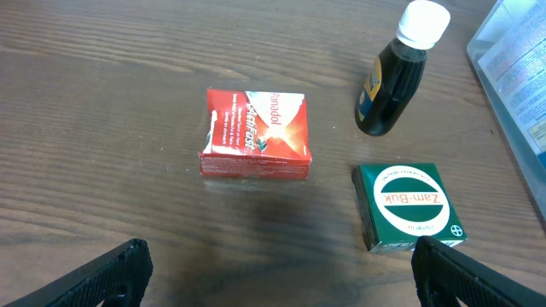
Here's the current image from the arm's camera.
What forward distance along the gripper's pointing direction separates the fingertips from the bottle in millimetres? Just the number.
152
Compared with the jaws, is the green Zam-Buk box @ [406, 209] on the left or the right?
right
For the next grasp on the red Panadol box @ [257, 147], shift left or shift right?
left
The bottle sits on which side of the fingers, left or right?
right
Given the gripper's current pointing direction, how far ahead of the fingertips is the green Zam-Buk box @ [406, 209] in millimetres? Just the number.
90
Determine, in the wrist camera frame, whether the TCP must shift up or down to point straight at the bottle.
up
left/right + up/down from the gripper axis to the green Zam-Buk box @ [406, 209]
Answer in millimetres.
95 right and 50 down
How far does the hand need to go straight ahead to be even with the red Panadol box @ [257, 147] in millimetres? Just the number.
119
